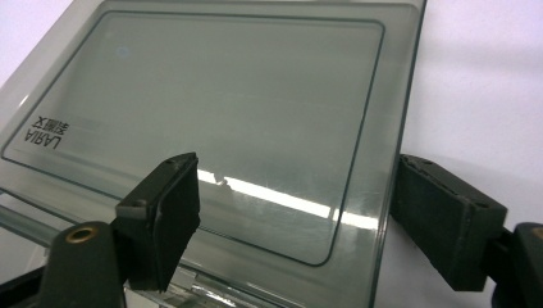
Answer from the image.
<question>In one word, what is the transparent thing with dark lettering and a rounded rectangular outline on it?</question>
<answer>Lid</answer>
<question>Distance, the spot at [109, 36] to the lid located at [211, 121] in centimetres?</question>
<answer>Roughly 10.1cm.</answer>
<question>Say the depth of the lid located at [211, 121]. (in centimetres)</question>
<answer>About 13.1cm.</answer>
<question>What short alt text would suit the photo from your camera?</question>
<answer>Clear plastic lid between black gripper fingers</answer>
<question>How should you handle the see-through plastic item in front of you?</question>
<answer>Grip it gently by its edges so that it doesn't crack or get scratched.</answer>
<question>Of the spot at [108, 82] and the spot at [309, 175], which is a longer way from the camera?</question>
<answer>My answer is the spot at [108, 82].</answer>
